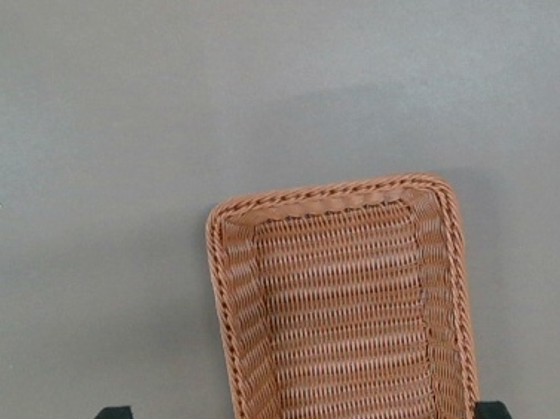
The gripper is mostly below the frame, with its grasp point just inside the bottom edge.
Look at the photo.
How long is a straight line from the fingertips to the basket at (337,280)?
Looks like 44.4 centimetres.
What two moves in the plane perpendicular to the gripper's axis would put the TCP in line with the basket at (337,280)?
It's 0.9 centimetres to the right and 7.1 centimetres down.
